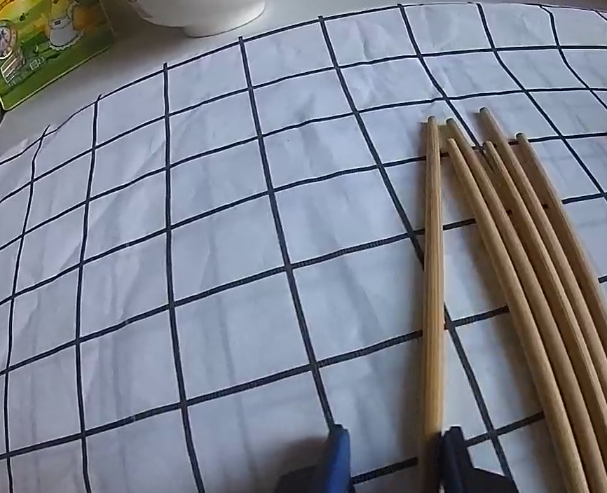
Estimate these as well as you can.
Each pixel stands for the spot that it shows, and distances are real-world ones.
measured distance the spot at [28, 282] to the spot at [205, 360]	12 centimeters
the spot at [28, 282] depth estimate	19 centimeters
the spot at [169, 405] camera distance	14 centimeters
